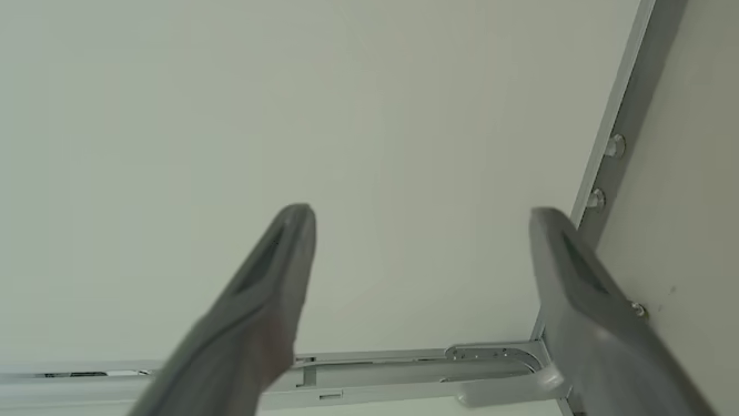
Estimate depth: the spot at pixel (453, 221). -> 32.4 inches
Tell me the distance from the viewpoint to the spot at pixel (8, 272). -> 31.1 inches
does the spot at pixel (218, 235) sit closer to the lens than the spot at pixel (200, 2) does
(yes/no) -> No
